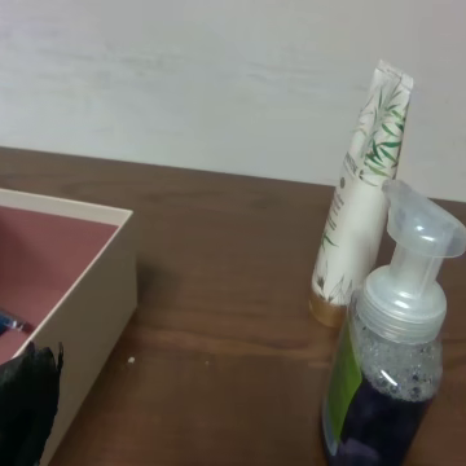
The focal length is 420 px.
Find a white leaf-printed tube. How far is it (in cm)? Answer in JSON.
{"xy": [348, 247], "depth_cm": 31.9}
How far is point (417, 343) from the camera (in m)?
0.190
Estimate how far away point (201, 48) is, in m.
0.522
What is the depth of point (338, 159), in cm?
59.1
